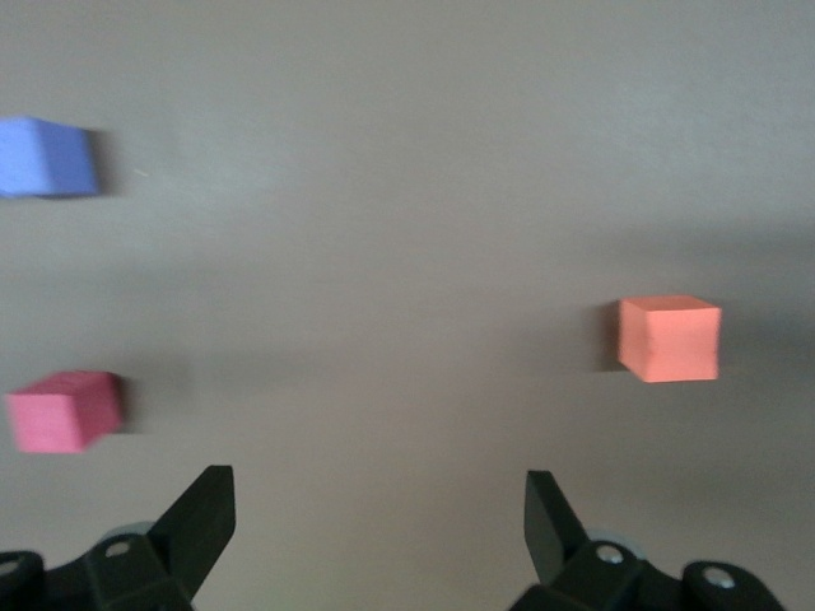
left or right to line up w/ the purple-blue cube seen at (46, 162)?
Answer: Left
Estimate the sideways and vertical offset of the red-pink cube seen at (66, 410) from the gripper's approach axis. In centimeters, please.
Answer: Left: 30.7 cm, down: 5.4 cm
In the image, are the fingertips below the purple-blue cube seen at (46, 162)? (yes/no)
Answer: Yes
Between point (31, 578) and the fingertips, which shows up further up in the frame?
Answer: The fingertips
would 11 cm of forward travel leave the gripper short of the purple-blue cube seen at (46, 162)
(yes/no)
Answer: Yes
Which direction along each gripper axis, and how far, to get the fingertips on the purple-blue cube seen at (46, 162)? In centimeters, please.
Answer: Left: 29.4 cm, up: 16.4 cm, forward: 25.8 cm
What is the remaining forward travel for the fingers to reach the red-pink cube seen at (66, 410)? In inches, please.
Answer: Around 11.1 in
